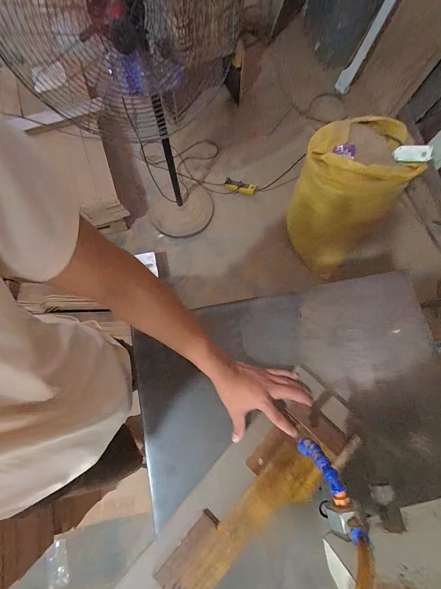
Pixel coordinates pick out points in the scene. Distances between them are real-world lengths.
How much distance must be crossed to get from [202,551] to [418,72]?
250.4cm

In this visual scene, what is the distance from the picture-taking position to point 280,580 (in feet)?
1.258

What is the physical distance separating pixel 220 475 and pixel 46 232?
43.6 cm

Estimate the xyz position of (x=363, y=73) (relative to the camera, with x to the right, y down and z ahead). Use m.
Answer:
(0.902, -1.380, 1.771)

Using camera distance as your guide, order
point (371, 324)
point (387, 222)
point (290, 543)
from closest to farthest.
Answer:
point (290, 543)
point (371, 324)
point (387, 222)

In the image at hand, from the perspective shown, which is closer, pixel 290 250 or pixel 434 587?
pixel 434 587

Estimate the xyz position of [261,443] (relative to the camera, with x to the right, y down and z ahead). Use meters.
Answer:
(0.071, 0.255, 0.417)

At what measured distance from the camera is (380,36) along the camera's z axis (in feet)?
5.358

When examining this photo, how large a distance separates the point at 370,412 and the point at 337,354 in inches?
4.57

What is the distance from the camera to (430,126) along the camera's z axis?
5.872ft

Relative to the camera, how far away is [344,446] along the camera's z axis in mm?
419

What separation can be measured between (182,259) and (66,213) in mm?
1453

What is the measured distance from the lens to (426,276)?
1.612 meters

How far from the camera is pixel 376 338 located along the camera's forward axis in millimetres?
509

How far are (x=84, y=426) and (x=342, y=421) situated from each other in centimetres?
41.8

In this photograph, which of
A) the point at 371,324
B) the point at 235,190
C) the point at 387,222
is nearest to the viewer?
the point at 371,324

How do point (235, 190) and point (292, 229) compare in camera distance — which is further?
point (235, 190)

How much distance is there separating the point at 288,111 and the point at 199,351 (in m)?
1.937

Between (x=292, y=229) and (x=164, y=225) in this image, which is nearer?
(x=292, y=229)

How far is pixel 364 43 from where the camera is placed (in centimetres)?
167.7

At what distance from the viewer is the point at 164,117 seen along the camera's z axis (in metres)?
1.063

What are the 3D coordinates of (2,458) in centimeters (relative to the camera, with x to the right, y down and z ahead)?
(-20.8, 15.7, 22.7)

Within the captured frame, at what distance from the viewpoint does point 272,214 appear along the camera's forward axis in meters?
1.860
